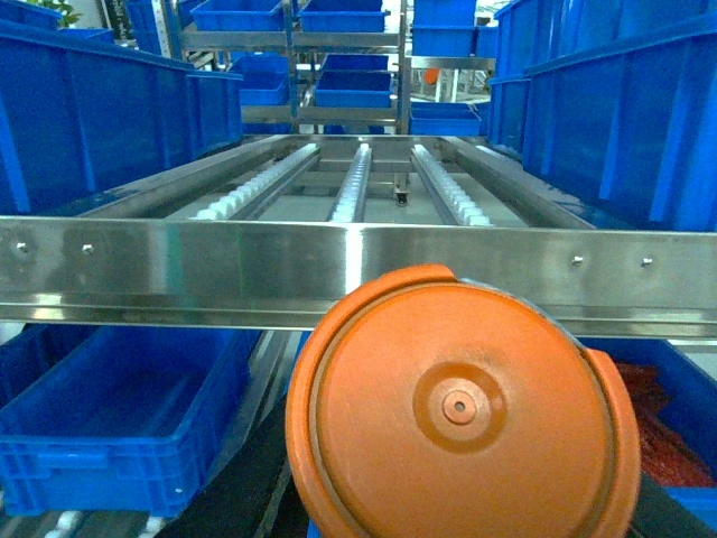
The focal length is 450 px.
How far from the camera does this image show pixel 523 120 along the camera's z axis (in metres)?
0.91

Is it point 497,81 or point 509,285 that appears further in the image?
point 497,81

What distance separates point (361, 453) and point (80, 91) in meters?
0.56

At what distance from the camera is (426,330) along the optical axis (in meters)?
0.07

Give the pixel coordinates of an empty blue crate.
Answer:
[112, 421]

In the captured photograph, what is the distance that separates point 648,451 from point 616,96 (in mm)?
646

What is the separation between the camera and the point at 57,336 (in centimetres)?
109.6

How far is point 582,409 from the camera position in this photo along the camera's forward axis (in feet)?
0.21

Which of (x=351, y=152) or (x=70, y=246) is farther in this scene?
(x=351, y=152)

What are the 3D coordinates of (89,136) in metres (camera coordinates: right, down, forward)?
(-0.309, -0.159, 0.497)

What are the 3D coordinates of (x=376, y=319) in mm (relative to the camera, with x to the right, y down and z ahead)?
(1, 6, 67)

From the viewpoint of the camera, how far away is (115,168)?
55.9 centimetres

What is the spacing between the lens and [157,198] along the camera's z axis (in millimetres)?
521

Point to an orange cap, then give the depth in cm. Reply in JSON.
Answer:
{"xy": [459, 408], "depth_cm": 6.4}

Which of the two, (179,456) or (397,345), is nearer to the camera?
(397,345)

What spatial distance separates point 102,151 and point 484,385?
0.59 meters

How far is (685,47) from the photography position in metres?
0.35

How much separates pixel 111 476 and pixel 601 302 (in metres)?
0.73

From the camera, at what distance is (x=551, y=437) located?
64mm
